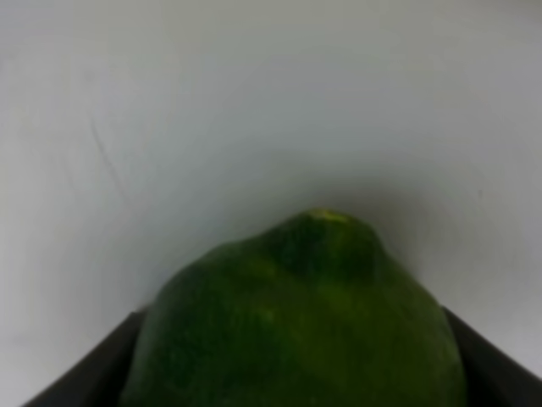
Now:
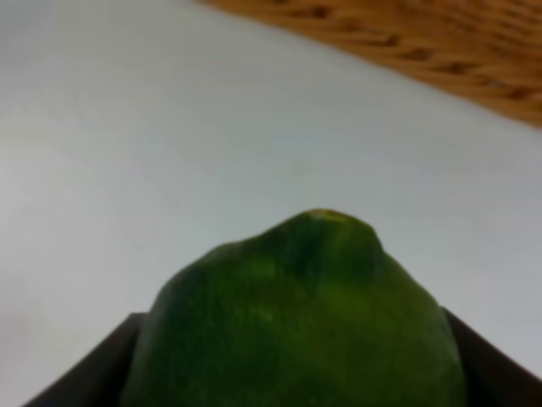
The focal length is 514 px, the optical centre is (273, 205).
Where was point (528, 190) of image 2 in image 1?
out of view
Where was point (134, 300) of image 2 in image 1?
out of view
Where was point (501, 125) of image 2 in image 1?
out of view
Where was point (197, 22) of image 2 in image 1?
out of view
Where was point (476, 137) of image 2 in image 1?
out of view
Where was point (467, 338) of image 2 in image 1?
on the gripper
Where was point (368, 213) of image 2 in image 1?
out of view
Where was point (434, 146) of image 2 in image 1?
out of view
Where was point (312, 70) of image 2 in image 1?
out of view
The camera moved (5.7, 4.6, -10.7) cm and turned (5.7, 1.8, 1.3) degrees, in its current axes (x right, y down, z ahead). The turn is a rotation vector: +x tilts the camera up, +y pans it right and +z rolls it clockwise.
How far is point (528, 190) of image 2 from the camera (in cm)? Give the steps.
In image 1: out of view, so can't triangulate
Estimated depth: about 29.8 cm
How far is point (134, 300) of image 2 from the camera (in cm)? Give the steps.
In image 1: out of view, so can't triangulate
Estimated depth: about 25.9 cm
